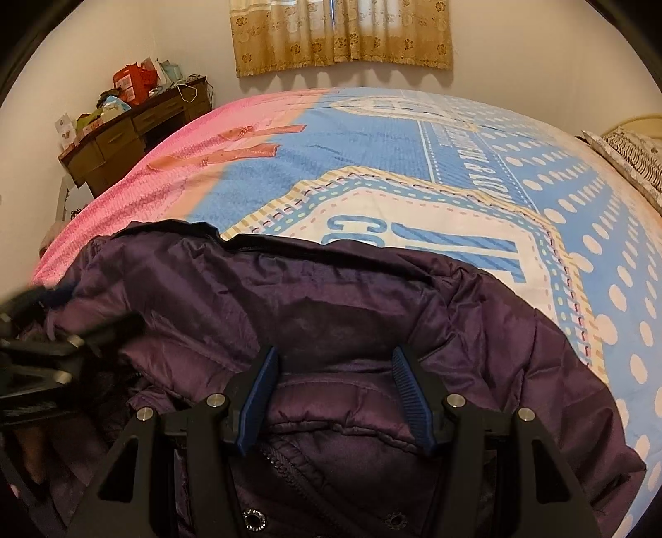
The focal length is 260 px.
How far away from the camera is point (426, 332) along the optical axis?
0.108 meters

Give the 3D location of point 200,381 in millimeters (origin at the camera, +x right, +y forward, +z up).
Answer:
(-59, 98, -43)

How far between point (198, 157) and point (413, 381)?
44.7 centimetres

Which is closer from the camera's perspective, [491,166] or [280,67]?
[491,166]

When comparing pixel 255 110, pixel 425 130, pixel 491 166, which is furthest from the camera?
pixel 255 110

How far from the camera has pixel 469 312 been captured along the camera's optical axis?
0.373 ft

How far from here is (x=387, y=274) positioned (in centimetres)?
12.5

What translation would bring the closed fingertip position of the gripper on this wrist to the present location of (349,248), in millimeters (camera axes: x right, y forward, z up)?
(8, 3, 56)

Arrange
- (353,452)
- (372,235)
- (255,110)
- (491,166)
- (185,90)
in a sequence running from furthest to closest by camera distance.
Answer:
(185,90), (255,110), (491,166), (372,235), (353,452)

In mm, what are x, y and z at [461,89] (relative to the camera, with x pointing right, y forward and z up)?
(841, 1145, 1280)

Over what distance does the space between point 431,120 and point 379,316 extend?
1.567 ft

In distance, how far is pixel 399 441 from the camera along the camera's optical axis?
0.246 ft

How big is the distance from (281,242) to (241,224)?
9.1 centimetres

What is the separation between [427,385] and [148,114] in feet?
6.173

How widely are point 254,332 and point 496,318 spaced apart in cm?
11.8

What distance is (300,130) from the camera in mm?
382

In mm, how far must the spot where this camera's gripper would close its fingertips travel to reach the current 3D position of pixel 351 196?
148

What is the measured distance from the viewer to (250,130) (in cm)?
42.7

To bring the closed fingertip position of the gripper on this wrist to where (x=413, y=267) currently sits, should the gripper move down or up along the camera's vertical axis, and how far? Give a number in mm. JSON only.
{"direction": "up", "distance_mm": 45}

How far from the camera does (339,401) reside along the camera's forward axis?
88mm

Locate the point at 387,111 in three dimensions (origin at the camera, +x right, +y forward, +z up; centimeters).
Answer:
(11.8, 44.9, 37.3)

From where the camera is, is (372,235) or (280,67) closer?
(372,235)

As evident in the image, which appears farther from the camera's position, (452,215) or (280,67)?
(280,67)

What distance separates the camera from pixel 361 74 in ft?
4.133

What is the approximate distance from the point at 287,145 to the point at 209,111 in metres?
1.935

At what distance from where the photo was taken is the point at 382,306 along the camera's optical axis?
0.369 ft

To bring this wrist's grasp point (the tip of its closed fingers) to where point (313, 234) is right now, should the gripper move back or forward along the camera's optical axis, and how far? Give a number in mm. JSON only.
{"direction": "forward", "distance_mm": 61}
